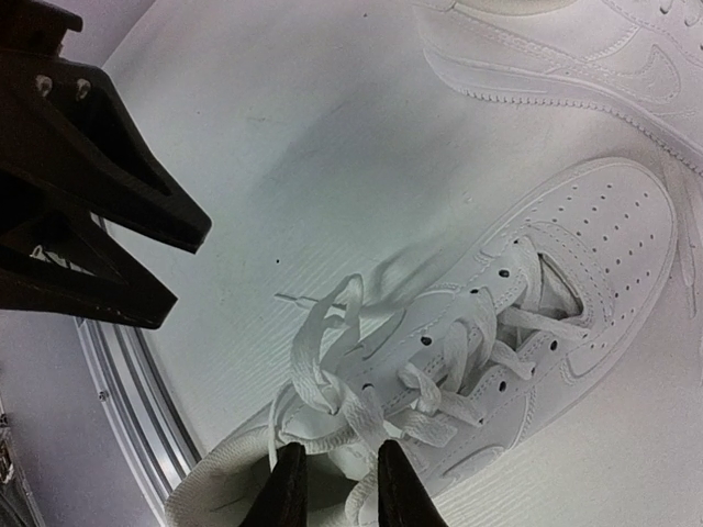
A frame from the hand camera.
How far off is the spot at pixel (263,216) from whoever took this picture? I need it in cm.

Roughly 27.1 centimetres.

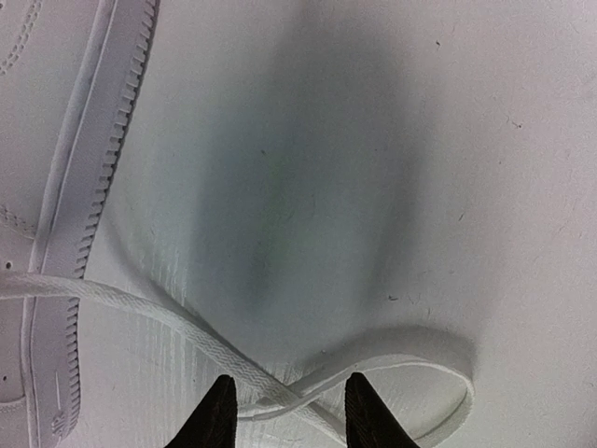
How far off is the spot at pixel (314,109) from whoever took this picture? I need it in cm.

Roughly 9.9 centimetres.

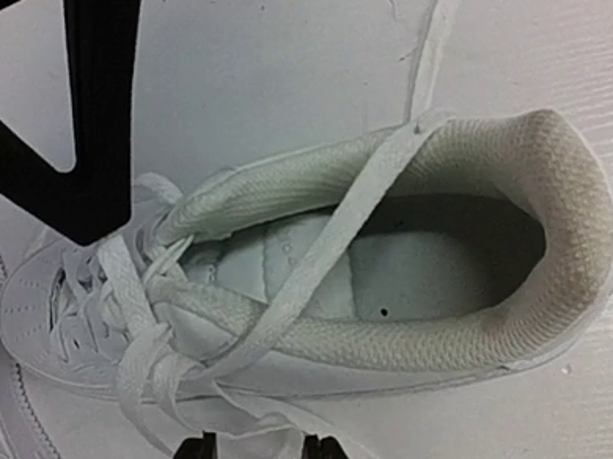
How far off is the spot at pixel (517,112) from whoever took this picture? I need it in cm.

Roughly 21.7 centimetres.

